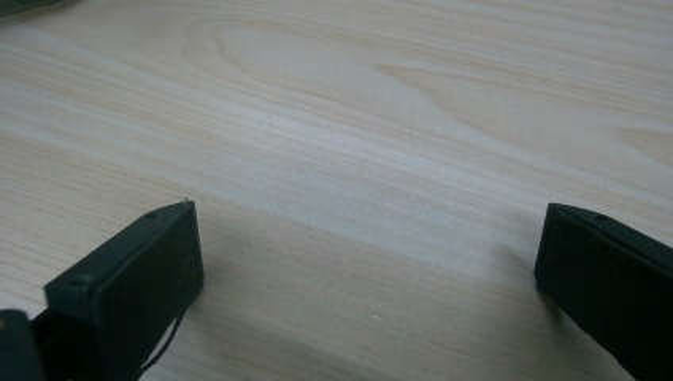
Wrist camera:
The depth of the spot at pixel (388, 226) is 10 cm.
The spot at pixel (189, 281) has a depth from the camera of 8 cm.
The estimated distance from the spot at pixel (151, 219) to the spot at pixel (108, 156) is 6 cm.
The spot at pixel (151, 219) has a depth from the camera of 7 cm.
